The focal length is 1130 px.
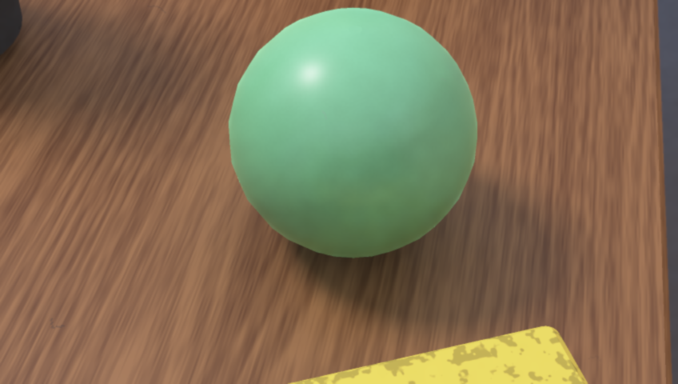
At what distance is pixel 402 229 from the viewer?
286 millimetres

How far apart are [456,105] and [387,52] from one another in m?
0.022

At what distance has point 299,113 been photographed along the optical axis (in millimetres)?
274

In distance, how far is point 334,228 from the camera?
0.282 meters

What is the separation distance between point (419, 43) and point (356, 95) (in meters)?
0.025

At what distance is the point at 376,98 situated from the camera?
0.272 metres

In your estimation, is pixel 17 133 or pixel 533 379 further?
pixel 17 133

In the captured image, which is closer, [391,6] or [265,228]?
[265,228]

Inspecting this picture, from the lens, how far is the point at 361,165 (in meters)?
0.272

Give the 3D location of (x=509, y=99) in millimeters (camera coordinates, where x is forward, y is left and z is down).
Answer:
(371, -56, -30)

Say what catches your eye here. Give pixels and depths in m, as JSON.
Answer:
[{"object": "ball", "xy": [352, 132], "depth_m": 0.271}]

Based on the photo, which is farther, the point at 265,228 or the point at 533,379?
the point at 265,228

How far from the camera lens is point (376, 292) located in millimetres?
306

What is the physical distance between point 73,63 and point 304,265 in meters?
0.124

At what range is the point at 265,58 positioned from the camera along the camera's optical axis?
28.7 centimetres

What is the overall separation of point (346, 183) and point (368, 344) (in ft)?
0.151

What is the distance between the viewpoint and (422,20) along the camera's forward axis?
0.405 m

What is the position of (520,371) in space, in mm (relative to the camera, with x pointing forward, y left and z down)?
(256, -41, 41)
